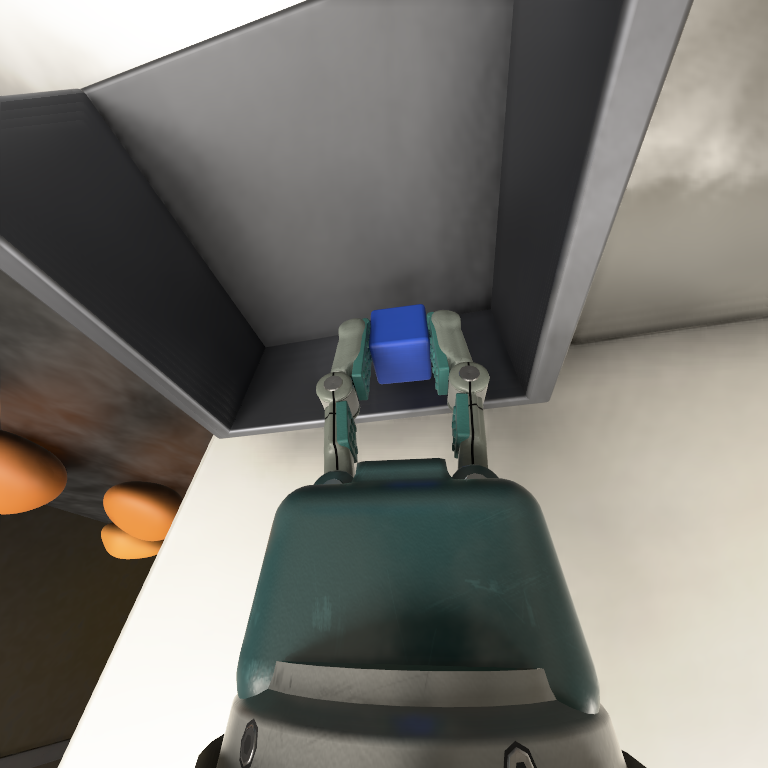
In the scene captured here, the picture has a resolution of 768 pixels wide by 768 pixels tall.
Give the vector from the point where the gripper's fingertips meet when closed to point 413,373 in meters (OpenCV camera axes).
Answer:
(0.006, 0.012, 0.007)

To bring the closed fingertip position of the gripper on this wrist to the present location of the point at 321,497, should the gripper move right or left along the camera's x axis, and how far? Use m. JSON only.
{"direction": "left", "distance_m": 0.020}

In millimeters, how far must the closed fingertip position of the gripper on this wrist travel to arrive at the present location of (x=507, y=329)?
65

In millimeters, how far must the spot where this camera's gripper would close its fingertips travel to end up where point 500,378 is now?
58

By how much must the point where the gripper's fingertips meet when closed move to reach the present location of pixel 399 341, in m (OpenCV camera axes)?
(0.000, -0.001, -0.006)

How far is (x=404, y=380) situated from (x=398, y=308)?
0.107ft

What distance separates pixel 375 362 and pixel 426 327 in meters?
0.026

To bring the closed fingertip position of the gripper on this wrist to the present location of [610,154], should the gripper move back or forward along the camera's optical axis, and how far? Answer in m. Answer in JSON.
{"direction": "back", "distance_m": 0.055}

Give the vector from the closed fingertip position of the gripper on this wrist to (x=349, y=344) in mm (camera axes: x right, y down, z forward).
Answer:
(-20, 1, -9)

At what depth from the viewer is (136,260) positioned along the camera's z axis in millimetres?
119

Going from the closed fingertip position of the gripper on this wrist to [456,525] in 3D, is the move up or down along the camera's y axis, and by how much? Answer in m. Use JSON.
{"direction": "down", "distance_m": 0.043}

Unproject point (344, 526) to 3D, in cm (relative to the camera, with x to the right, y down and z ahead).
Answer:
(-0.8, 2.8, 5.5)

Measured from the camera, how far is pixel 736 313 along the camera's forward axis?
0.618ft

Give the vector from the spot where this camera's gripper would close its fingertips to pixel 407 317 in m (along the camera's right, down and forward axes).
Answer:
(0.004, -0.012, 0.003)

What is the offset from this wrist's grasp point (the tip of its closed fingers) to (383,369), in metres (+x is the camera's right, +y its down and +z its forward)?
(-0.007, 0.010, 0.005)

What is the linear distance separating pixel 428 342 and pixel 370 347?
0.023 meters

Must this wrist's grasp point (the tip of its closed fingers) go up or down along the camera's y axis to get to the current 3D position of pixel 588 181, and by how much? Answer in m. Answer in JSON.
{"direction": "up", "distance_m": 0.032}

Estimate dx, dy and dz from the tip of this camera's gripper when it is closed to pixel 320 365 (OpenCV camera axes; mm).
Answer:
(-47, 5, 59)

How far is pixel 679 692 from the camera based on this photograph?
0.097 m

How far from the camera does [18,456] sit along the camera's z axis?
0.304 metres
